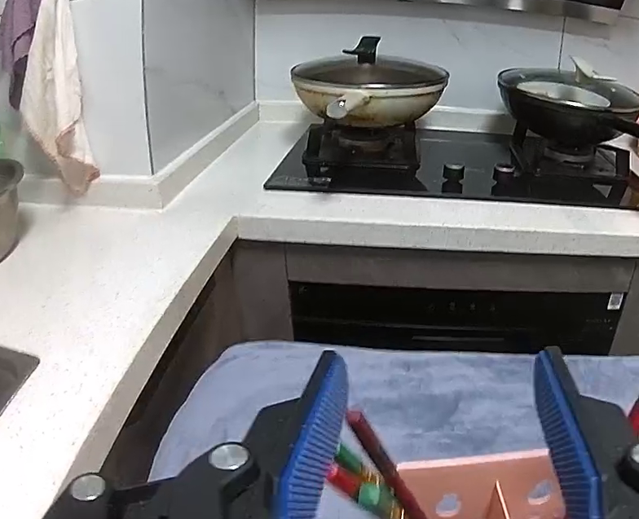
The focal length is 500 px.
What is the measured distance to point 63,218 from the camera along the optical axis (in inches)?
30.98

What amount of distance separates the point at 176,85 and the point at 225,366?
50.9cm

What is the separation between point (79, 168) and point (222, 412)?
50.5cm

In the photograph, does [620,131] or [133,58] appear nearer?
[133,58]

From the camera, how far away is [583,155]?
0.911 metres

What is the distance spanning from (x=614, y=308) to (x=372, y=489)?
785 millimetres

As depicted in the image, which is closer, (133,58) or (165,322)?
(165,322)

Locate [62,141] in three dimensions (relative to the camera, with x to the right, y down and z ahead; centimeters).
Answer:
(-41.7, -17.3, 70.5)

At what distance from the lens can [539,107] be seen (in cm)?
85.3

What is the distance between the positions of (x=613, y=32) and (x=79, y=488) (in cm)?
137.2

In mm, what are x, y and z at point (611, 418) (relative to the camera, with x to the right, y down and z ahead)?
(55, 32, 82)

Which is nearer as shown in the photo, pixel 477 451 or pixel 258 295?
pixel 477 451

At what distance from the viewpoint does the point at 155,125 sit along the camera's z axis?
0.777m

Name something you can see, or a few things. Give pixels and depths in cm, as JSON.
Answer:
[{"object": "black stove", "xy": [467, 177], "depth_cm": 90.3}, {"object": "soft blue cloth", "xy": [455, 397], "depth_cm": 49.5}, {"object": "white counter", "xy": [96, 287], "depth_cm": 60.4}]

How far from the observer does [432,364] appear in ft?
1.791

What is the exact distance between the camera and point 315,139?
0.968 meters

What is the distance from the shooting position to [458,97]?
1.190 meters

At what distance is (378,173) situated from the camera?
0.926 meters
